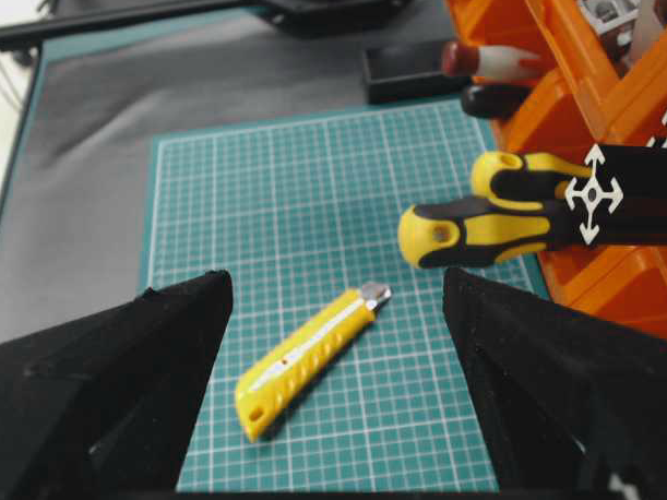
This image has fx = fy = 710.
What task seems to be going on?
Picking up a tool from the workbench
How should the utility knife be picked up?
Grip it around the middle of its handle, keeping clear of the blade end.
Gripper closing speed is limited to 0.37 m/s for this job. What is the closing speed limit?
0.37 m/s
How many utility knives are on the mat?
There is one utility knife on the mat.
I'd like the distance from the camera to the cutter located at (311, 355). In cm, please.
about 45.9 cm
